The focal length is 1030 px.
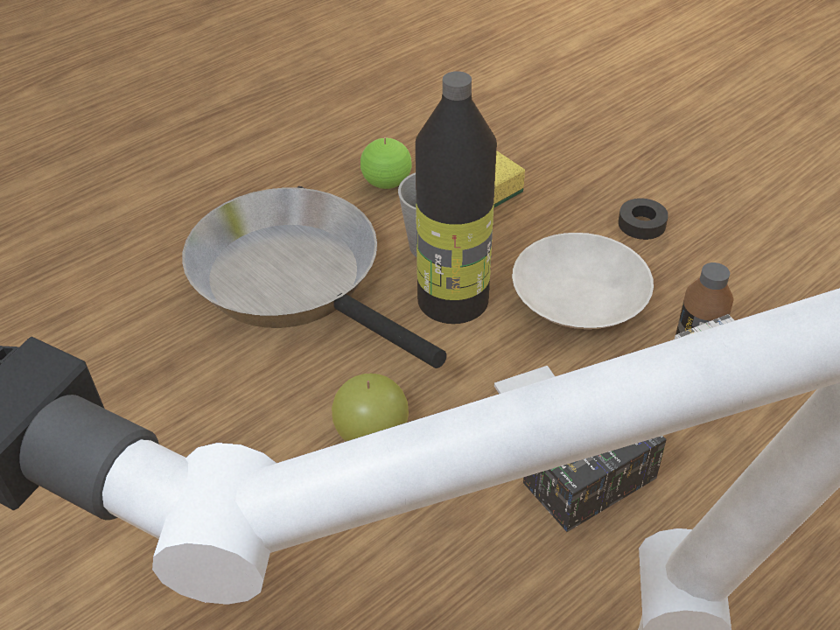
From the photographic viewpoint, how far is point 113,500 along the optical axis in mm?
612

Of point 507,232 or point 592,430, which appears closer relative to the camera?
point 592,430

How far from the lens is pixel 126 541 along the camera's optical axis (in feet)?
3.38

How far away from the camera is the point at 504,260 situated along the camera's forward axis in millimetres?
1323

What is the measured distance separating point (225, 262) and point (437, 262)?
304 millimetres

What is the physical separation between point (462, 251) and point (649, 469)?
1.032 feet

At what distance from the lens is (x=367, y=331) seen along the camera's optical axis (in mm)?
1235

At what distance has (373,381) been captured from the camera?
3.538 feet

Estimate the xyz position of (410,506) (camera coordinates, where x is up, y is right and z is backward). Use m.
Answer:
(-0.108, -0.005, -0.583)

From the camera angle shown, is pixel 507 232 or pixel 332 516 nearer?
pixel 332 516

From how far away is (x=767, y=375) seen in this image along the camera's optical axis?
21.54 inches

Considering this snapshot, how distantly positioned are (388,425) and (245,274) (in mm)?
346

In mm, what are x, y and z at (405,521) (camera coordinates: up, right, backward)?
(-208, -15, -1044)

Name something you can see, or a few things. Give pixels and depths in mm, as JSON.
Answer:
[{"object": "pan", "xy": [290, 263], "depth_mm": 1316}, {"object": "bottle", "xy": [454, 206], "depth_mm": 1115}]

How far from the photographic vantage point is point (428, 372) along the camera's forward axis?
118.7 centimetres

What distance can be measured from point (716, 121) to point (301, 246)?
0.66 meters

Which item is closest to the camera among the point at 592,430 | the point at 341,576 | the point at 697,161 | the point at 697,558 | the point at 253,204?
the point at 592,430

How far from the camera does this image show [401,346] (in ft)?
3.74
